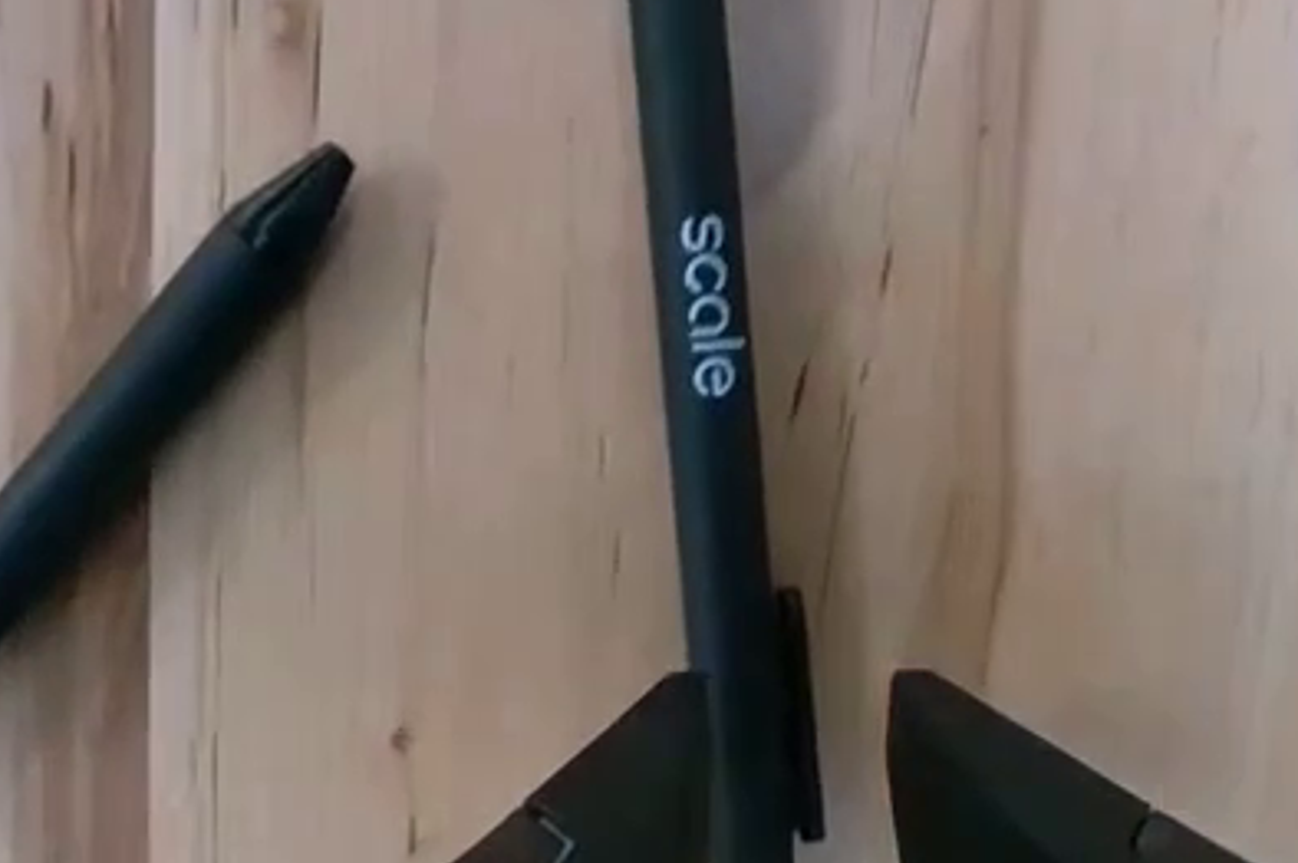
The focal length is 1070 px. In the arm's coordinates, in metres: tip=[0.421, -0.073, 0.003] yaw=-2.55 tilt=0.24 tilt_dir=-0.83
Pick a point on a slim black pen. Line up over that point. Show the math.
Slim black pen: at (749, 653)
Where the gripper would land: (816, 707)
Gap right in the picture ~ -0.007 m
Gap up in the picture ~ 0.007 m
Picture right, in the arm's axes = (cos(yaw), sin(yaw)) = (cos(-2.55), sin(-2.55)) = (-0.830, -0.558)
Picture up, in the arm's axes = (-sin(yaw), cos(yaw)) = (0.558, -0.830)
Move = gap right * picture right + gap up * picture up = -0.007 * (-0.830, -0.558) + 0.007 * (0.558, -0.830) = (0.010, -0.002) m
Goal = tip + move = (0.421, -0.073) + (0.010, -0.002) = (0.431, -0.075) m
Length of the move = sqrt(0.010**2 + (-0.002)**2) = 0.010 m
Lined up before moving (within 0.02 m)? 0.010 < 0.02, so yes
